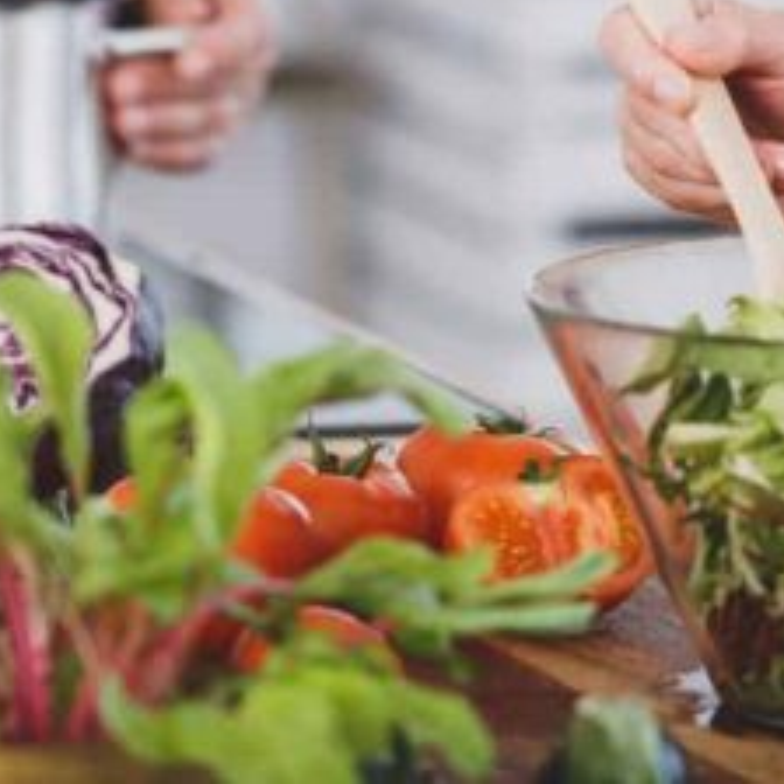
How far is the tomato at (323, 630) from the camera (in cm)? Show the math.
Endpoints: (231, 657), (394, 648)
Actual size ~ 5.2 cm
Size in pixels = sqrt((394 - 231)**2 + (657 - 648)**2) = 163 px
Focal length ~ 5970 px
Distance from the camera = focal length * actual size / size in pixels = 5970 * 5.2 / 163 = 190.5 cm
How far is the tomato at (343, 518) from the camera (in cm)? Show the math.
Endpoints: (234, 553), (418, 501)
Actual size ~ 6.8 cm
Size in pixels = sqrt((418 - 234)**2 + (553 - 501)**2) = 191 px
Distance from the camera = focal length * actual size / size in pixels = 5970 * 6.8 / 191 = 212.5 cm
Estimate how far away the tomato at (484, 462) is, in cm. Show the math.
Endpoints: (431, 532), (563, 449)
Actual size ~ 5.6 cm
Size in pixels = sqrt((563 - 431)**2 + (532 - 449)**2) = 156 px
Distance from the camera = focal length * actual size / size in pixels = 5970 * 5.6 / 156 = 214.3 cm
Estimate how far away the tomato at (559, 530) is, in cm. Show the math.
Endpoints: (443, 533), (644, 533)
Actual size ~ 7.1 cm
Size in pixels = 644 - 443 = 201 px
Distance from the camera = focal length * actual size / size in pixels = 5970 * 7.1 / 201 = 210.9 cm
